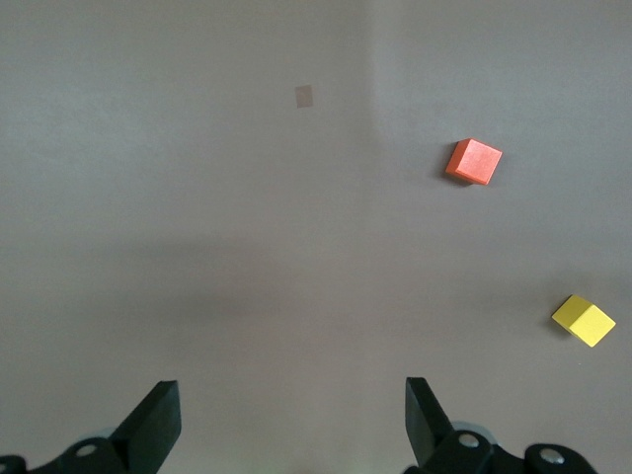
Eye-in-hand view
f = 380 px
Query: point 152,434 further from lens than point 310,306
A: Yes
B: No
Result: B: No
Query: point 307,429 further from lens than point 577,39
A: No
B: Yes
Result: B: Yes
Query: point 521,452 further from lens than point 281,58
A: Yes
B: No
Result: A: Yes
Query: Find the depth of point 443,189.
A: 15.7 in
B: 31.9 in
C: 22.4 in
Result: C: 22.4 in
